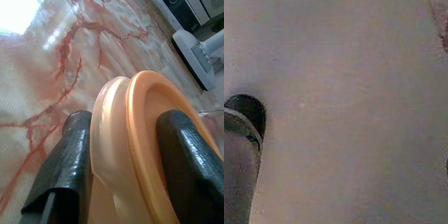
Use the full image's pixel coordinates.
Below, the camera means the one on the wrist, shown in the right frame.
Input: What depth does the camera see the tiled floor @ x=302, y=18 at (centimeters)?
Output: Approx. 60.3 centimeters
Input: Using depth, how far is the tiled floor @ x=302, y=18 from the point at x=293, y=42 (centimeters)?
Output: Approx. 3.7 centimeters
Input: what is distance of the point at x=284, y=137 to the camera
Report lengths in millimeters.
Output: Approx. 612 millimeters
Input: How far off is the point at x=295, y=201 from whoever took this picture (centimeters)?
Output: Approx. 62.6 centimeters
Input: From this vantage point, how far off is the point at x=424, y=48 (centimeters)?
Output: Approx. 64.2 centimeters
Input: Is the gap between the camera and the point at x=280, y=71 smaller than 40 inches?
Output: Yes
